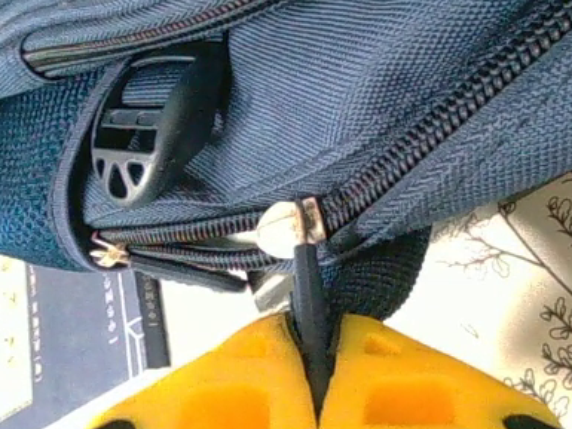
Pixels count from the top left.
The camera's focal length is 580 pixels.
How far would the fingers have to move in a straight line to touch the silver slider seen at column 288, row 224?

2.1 centimetres

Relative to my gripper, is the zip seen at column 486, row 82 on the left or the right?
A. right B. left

A

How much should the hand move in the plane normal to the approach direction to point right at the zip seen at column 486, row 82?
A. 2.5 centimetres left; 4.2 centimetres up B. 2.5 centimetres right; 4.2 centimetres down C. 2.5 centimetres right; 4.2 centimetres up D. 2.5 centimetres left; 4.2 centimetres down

C

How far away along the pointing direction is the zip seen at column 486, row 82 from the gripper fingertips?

1.1 centimetres

